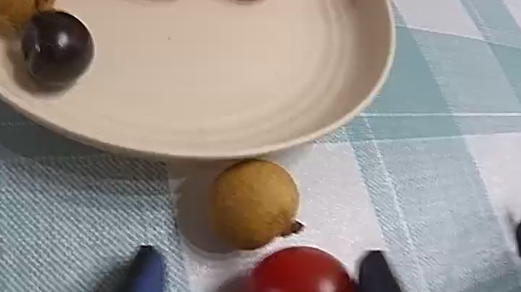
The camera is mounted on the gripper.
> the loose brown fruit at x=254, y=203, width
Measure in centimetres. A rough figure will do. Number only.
3
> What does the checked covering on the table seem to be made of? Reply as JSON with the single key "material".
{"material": "fabric"}
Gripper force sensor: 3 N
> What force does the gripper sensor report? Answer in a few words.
3 N
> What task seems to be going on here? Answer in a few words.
Picking up small round fruit
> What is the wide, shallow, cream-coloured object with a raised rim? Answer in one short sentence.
It is a plate.
